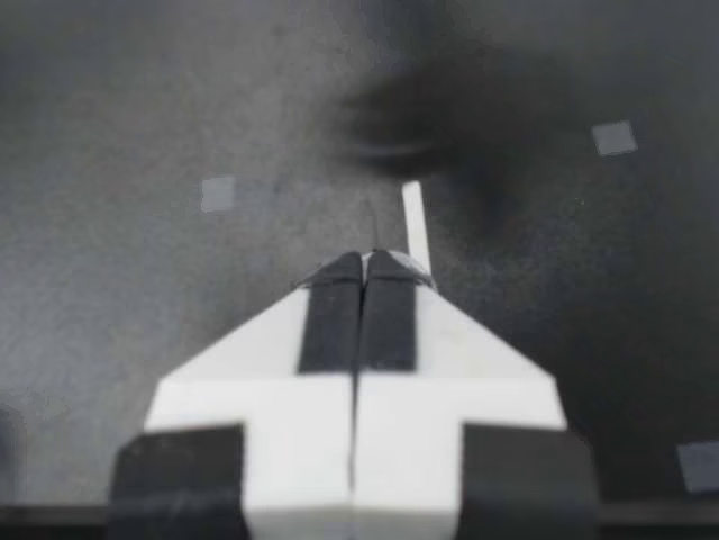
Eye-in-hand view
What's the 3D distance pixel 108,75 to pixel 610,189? 31.8cm
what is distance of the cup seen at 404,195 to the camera Not in this picture
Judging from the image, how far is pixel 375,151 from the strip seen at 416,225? 5.6cm
